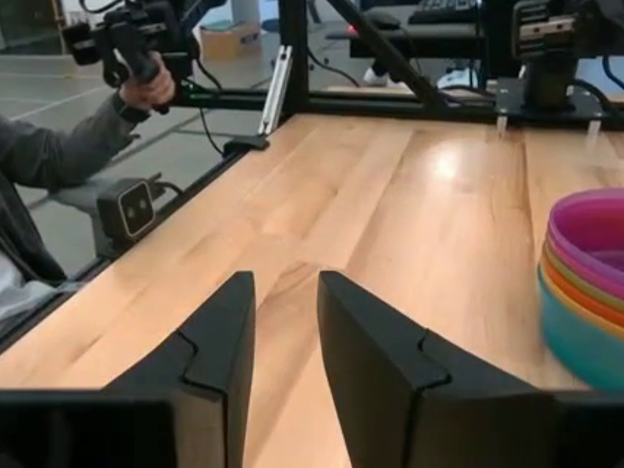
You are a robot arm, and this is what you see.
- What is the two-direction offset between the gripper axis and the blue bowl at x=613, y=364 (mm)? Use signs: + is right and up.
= (183, -110)
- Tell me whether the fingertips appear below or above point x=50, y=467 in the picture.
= above
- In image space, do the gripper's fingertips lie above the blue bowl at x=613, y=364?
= yes
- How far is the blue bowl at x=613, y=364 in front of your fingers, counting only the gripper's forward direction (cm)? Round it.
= 11
